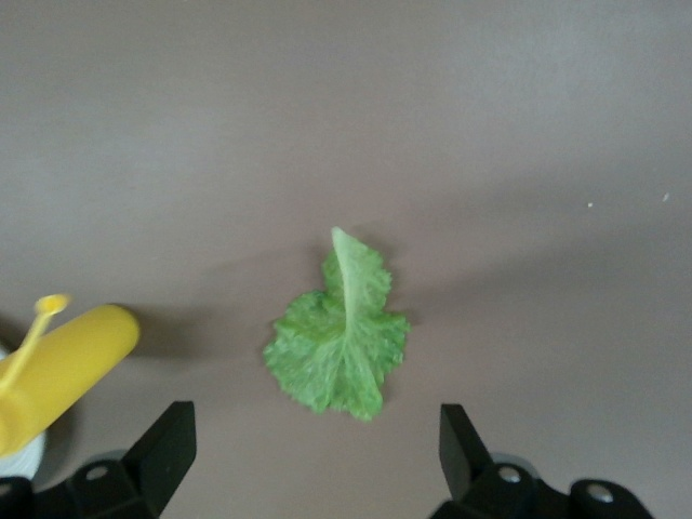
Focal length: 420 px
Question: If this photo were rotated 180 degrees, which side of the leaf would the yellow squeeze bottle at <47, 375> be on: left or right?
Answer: right

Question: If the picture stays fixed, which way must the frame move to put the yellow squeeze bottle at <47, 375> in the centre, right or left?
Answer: left

